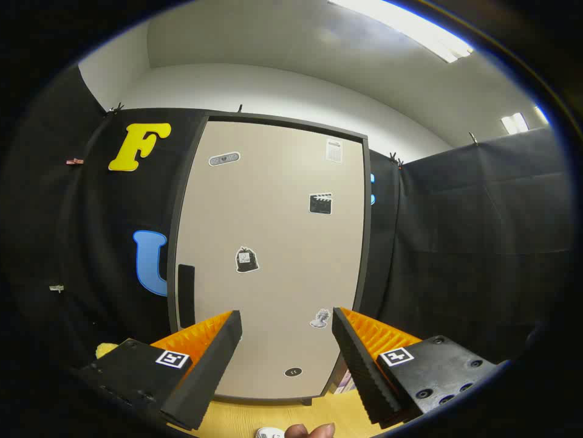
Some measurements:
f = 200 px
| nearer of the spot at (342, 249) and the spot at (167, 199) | The spot at (342, 249) |
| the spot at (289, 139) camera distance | 39.8cm |
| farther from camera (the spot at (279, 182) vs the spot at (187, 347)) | The spot at (279, 182) |
